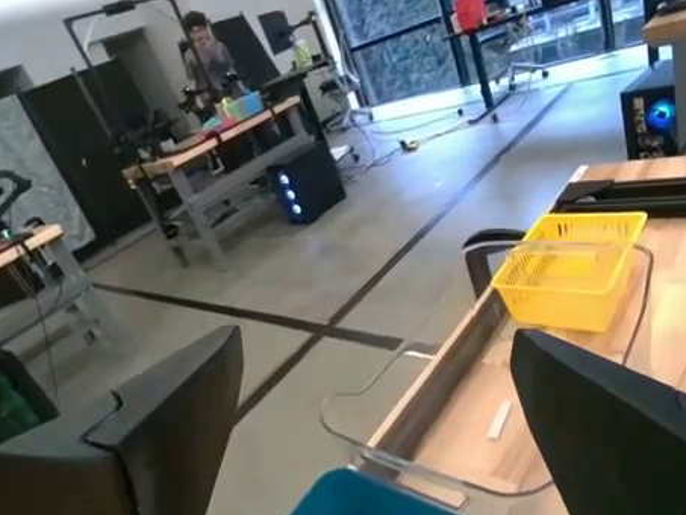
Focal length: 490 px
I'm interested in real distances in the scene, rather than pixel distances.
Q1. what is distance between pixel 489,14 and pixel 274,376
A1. 3.51 m.

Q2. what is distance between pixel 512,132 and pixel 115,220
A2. 4.36 m.

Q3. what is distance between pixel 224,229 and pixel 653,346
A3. 4.38 m.

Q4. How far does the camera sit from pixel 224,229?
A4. 4.57 m.

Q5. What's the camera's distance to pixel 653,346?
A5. 0.43 m.

